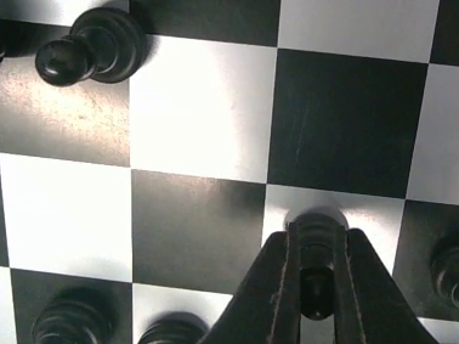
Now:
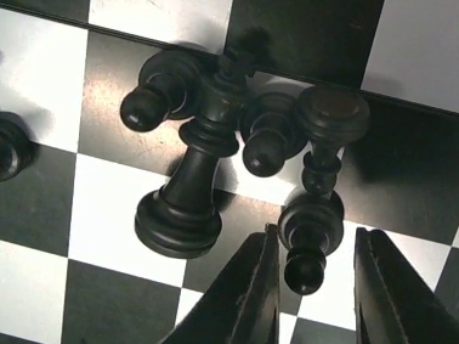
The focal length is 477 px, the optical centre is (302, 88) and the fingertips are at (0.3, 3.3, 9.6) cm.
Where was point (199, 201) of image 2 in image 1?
out of view
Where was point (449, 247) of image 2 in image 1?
[275, 49]
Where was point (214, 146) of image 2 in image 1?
out of view
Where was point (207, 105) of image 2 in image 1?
out of view
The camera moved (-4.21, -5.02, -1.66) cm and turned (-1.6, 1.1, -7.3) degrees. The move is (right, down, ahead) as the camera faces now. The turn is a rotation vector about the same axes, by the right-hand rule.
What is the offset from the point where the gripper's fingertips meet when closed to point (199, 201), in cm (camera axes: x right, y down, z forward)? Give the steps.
Same point in image 1: out of view, so can't triangulate
Depth ≈ 10.3 cm
Right of the camera = (x - centre x) × depth / focal length = (199 - 302) × 10.3 / 477 = -2.2 cm
Down from the camera = (y - centre y) × depth / focal length = (201 - 88) × 10.3 / 477 = 2.4 cm
From the fingertips = (right, down, depth) - fingertips = (-2.2, 2.4, 10.3) - (0.3, 3.3, 9.6) = (-2.5, -0.9, 0.7) cm
Would the fingertips close on that exact spot? maybe
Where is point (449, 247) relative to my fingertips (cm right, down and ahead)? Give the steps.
Same point in image 1: (275, 49)
Lens distortion: small
With the camera's turn undone = (275, 49) rotated by (1.6, -1.1, 7.3) degrees = (272, 32)
Shift in y = 32 - 247 = -215 px
Pixels from centre = 32 - 88 = -56 px
Depth = (focal length × move down - pixels from centre × move ahead) / shift = (477 × (-5.02) - (-56) × (-1.66)) / (-215) = (-2394.54 - 92.96) / (-215) = -2487.5 / (-215) = 11.6 cm
Right of the camera = (x - centre x) × depth / focal length = (449 - 302) × 11.6 / 477 = 3.6 cm
Down from the camera = (y - centre y) × depth / focal length = (247 - 88) × 11.6 / 477 = 3.9 cm
From the fingertips = (right, down, depth) - fingertips = (3.6, 3.9, 11.6) - (0.3, 3.3, 9.6) = (3.3, 0.6, 2.0) cm
Would the fingertips close on that exact spot? no
